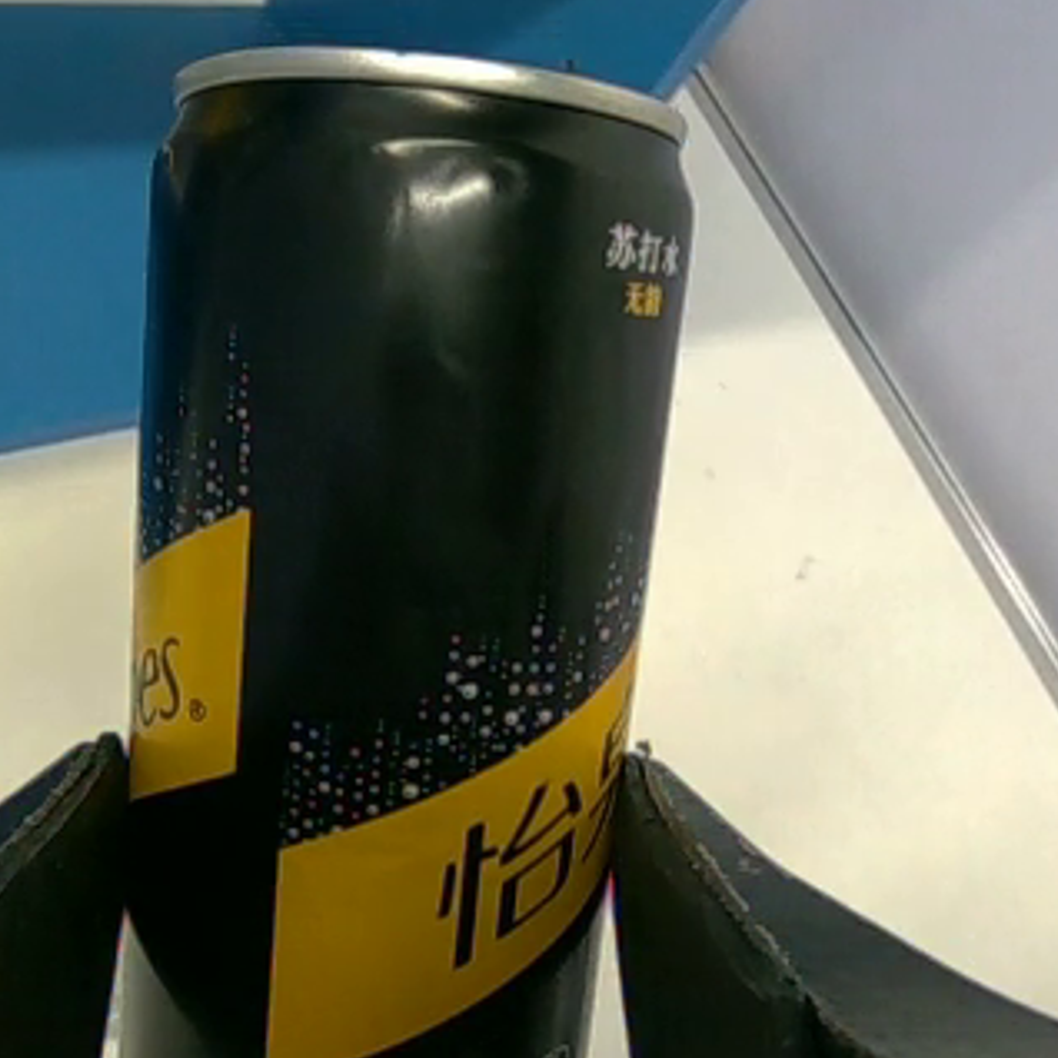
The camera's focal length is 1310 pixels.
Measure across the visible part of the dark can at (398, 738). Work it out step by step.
True span ≈ 5.1 cm
Edge pixels: (135, 724), (620, 750)
Apparent span = sqrt((620 - 135)^2 + (750 - 724)^2) = 486 px
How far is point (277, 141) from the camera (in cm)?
11.4
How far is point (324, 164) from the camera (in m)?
0.11
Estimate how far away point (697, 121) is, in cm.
74.3
